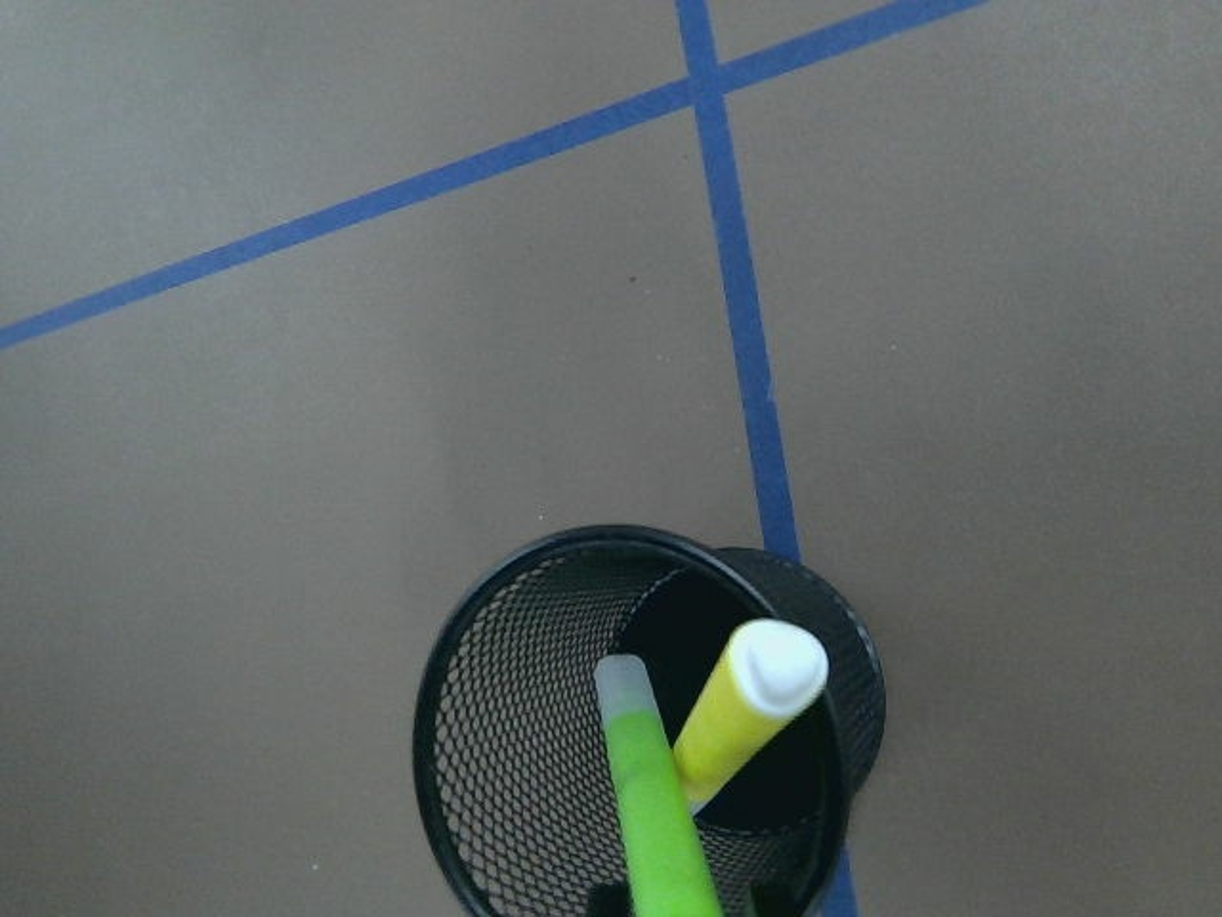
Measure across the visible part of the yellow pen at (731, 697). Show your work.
True span ≈ 1.3 cm
Edges: (710, 676), (772, 738)
Apparent span = sqrt((772 - 710)^2 + (738 - 676)^2) = 88 px
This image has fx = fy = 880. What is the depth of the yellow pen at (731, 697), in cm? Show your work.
Distance = focal length * true span / apparent span = 880 * 1.3 / 88 = 13.0 cm
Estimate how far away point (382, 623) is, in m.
0.31
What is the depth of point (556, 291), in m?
0.30
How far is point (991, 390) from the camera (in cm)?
24.1
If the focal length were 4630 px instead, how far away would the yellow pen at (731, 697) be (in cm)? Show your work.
Distance = focal length * true span / apparent span = 4630 * 1.3 / 88 = 68.4 cm
